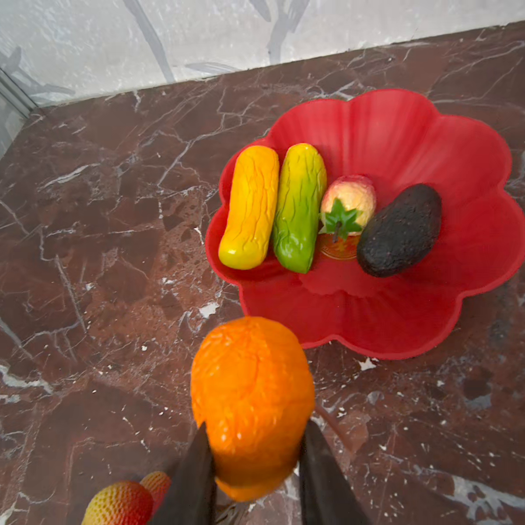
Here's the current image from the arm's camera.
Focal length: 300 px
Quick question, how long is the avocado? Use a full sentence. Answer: At its longest, the avocado measures roughly 3.4 inches.
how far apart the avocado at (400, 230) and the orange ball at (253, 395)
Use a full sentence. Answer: The distance from the avocado to the orange ball is 7.5 inches.
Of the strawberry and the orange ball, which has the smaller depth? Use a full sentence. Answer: From the camera's viewpoint, the closer of the strawberry and the orange ball is the orange ball.
